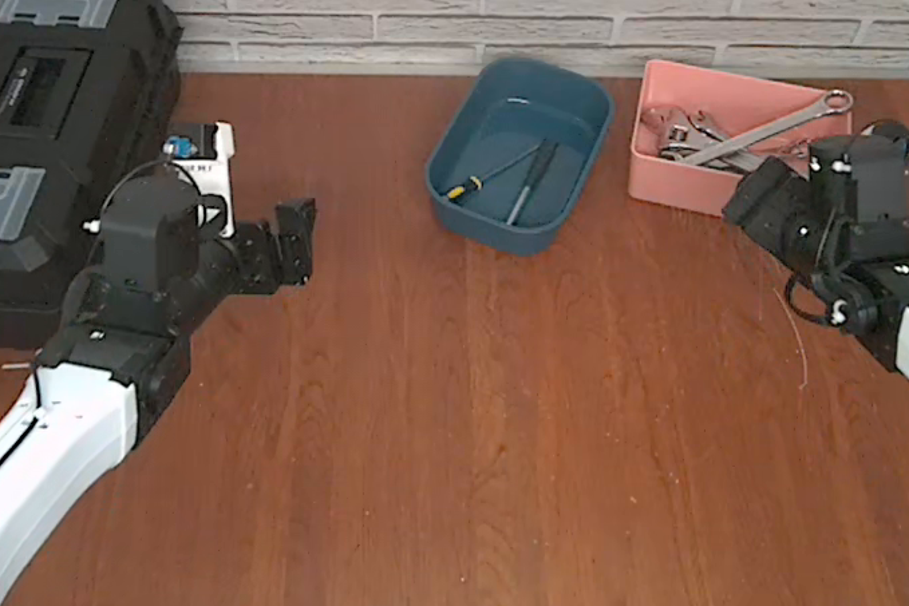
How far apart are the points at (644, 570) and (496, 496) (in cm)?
14.4
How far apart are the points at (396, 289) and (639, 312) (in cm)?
25.5
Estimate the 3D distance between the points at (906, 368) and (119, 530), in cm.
66.5
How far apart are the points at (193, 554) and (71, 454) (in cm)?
36.5
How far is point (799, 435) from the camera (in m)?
0.932
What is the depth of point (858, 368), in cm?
97.7
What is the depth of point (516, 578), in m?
0.846
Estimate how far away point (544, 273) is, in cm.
104.1
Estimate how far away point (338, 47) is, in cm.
125.0
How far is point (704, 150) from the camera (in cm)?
110.9
